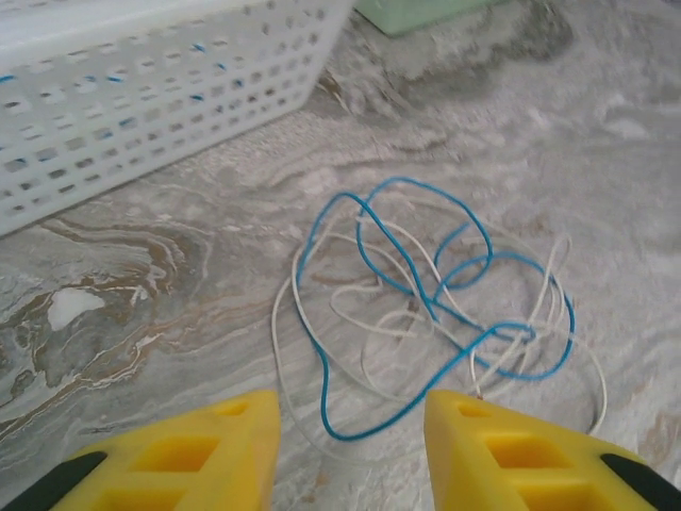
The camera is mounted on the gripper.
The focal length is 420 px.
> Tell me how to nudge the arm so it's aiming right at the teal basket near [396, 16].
That's 3.2 cm to the right and 9.9 cm up.
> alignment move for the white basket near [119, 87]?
Approximately 8.4 cm to the left and 6.2 cm up.
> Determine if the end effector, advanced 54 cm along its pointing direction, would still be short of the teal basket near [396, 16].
No
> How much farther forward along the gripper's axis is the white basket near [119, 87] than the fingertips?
Roughly 9.0 cm ahead of the tips.
